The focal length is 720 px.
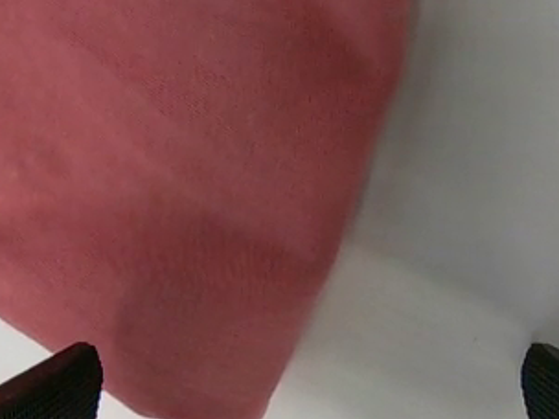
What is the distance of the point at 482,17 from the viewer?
0.12 meters

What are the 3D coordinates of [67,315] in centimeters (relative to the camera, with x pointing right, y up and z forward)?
(-5.2, -2.6, 17.8)

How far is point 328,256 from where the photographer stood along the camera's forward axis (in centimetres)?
15.0

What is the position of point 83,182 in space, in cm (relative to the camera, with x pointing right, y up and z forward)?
(-4.4, 0.6, 16.9)

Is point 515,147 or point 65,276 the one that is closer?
point 515,147

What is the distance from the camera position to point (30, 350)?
0.788ft

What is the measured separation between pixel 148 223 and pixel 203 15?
48 millimetres

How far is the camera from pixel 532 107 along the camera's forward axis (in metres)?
0.13

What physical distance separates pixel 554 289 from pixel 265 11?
0.07 meters

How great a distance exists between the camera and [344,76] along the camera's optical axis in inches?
5.27

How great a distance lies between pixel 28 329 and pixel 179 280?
0.05 m

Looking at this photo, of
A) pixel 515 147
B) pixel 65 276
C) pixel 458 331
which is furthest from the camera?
pixel 65 276

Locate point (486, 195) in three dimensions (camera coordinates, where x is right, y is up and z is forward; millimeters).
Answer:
(39, 3, 136)

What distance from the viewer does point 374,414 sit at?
0.17 m

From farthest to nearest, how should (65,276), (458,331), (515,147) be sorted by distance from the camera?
1. (65,276)
2. (458,331)
3. (515,147)

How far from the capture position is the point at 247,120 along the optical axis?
14.2cm

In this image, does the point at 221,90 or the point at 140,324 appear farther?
the point at 140,324

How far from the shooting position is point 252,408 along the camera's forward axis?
0.555ft

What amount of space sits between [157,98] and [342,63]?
40 millimetres

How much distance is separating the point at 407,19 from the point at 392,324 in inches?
2.62

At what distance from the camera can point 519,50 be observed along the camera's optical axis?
12.3 cm

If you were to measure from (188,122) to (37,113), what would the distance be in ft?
0.14

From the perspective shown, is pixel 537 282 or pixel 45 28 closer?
pixel 537 282
